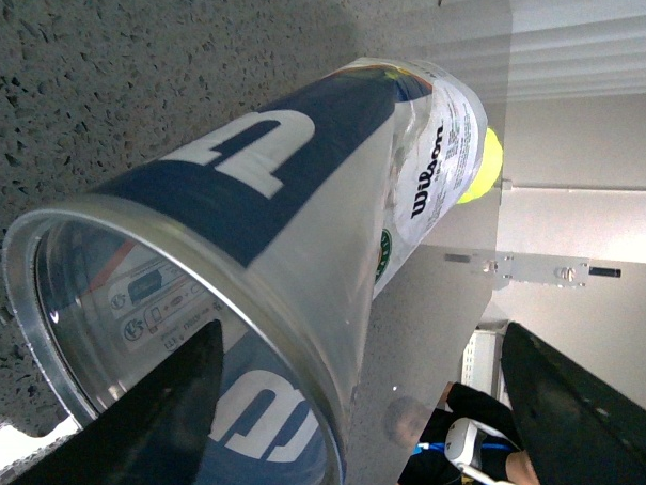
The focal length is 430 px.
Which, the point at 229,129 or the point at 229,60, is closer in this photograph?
the point at 229,129

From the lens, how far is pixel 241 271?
5.9cm

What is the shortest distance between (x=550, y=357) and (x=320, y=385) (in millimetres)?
50

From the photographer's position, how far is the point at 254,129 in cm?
8.6

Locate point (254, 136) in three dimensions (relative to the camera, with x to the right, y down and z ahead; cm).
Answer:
(-1.3, -2.1, 8.3)

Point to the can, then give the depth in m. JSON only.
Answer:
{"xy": [298, 201], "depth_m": 0.075}

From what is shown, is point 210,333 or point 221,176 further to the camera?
point 210,333

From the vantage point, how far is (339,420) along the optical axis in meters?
0.067

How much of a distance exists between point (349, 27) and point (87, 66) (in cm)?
16.5

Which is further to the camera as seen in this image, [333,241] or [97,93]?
[97,93]

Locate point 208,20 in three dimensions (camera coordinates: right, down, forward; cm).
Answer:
(-3.5, -6.9, 13.2)

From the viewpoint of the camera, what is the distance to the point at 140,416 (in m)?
0.069

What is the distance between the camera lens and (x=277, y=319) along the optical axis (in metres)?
0.060

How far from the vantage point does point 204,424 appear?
8.9 cm

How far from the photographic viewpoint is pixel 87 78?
0.323 feet

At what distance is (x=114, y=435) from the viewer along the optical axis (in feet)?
0.210

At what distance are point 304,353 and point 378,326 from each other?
0.827ft
